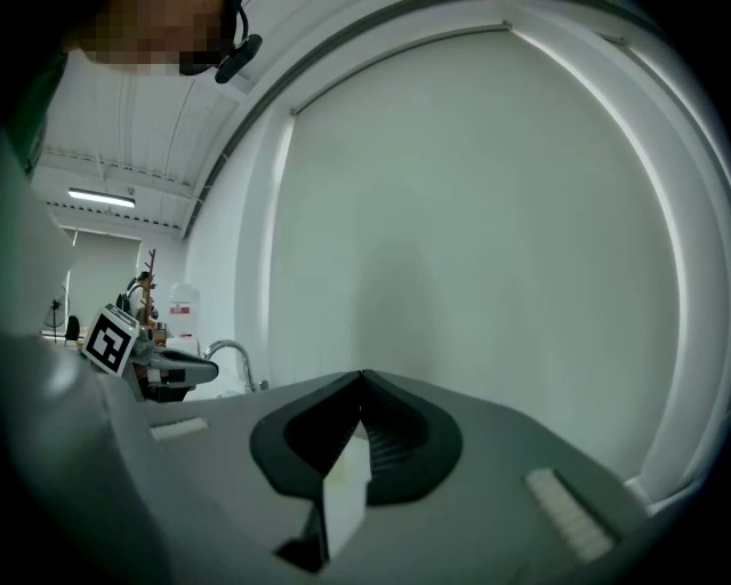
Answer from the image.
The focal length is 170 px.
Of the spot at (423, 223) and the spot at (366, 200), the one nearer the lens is the spot at (423, 223).
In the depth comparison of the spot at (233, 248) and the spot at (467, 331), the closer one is the spot at (467, 331).
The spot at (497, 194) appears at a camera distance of 32.1 cm.
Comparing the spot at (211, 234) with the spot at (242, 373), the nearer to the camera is the spot at (242, 373).
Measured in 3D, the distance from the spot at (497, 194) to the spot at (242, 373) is 106.4 cm.
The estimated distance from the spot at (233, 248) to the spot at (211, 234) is 70.4 cm.
